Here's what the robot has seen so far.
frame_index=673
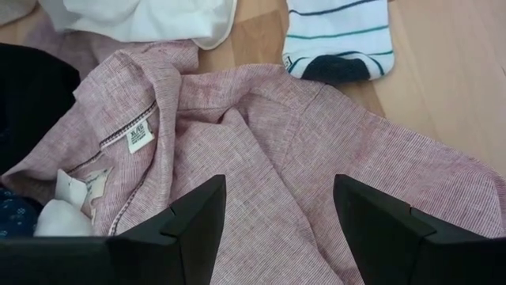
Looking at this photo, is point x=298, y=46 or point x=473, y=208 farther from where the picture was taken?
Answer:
point x=298, y=46
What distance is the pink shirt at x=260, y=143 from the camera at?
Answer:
19 cm
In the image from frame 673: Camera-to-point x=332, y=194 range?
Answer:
17 cm
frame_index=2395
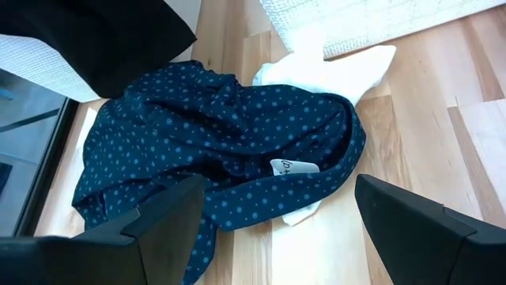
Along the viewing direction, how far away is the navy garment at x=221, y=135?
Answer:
23 cm
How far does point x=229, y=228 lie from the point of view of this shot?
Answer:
23 cm
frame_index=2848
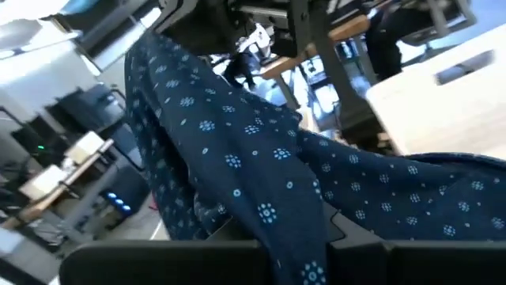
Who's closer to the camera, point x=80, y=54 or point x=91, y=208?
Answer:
point x=91, y=208
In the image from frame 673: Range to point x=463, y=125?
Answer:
16 cm
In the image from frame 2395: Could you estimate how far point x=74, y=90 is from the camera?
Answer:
43 cm
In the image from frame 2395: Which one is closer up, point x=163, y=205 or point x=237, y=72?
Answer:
point x=163, y=205
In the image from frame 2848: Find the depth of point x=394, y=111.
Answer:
44 cm
